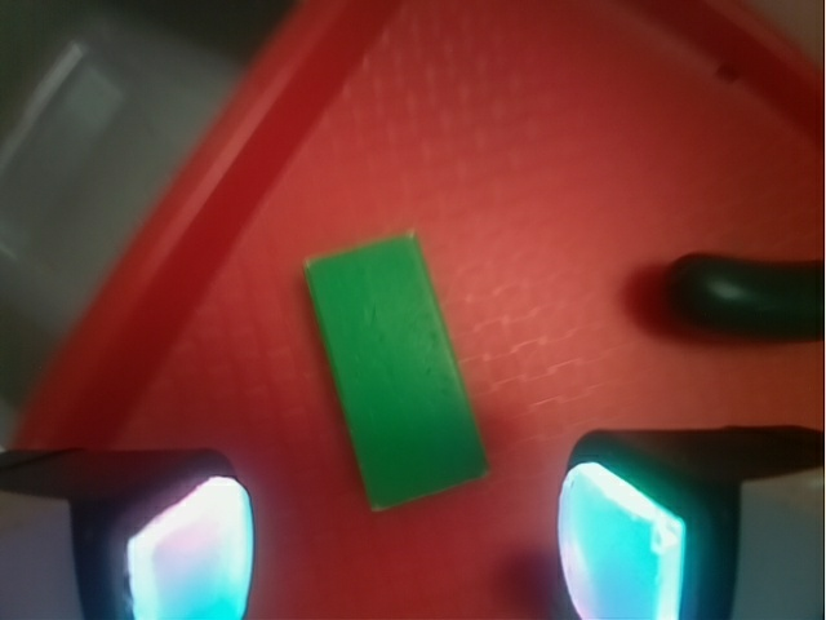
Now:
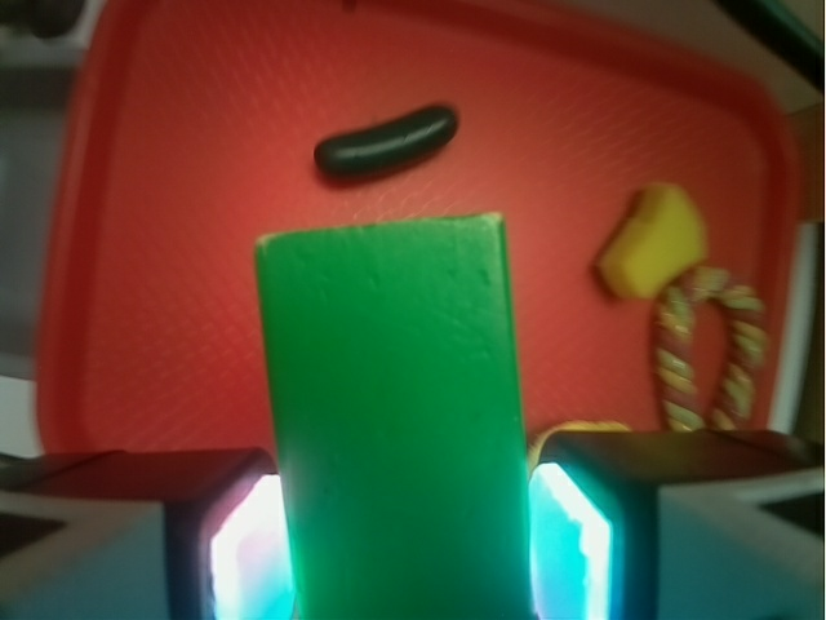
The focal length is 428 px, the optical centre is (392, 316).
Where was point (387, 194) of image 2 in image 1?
[729, 373]
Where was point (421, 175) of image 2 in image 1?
[781, 359]
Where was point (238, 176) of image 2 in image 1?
[505, 252]
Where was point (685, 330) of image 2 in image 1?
out of view
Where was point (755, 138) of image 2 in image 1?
out of view
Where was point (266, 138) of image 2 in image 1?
[572, 209]
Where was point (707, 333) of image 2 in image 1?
out of view
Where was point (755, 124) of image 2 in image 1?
out of view
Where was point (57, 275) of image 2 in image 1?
[125, 307]
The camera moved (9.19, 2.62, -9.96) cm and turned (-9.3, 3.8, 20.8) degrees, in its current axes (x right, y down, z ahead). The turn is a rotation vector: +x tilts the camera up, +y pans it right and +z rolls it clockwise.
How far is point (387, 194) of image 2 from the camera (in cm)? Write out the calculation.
Same point in image 1: (729, 373)
Lens distortion: too large to triangulate
Depth ~ 22.6 cm
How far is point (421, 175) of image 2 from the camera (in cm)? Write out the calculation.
Same point in image 1: (781, 359)
Lens distortion: too large to triangulate
Depth ~ 22.8 cm
